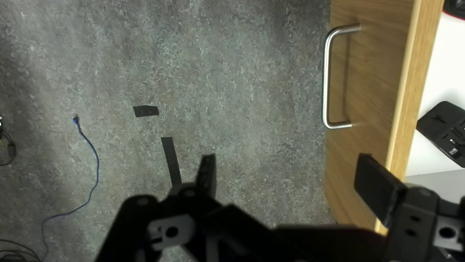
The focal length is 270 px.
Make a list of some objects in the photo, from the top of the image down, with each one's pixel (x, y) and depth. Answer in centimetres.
- wooden drawer: [377, 72], 22.2 cm
- black tape strip: [144, 110], 111.6 cm
- black plastic device: [444, 125], 32.0 cm
- black tape strip: [168, 143], 120.0 cm
- black cable: [11, 146], 118.3 cm

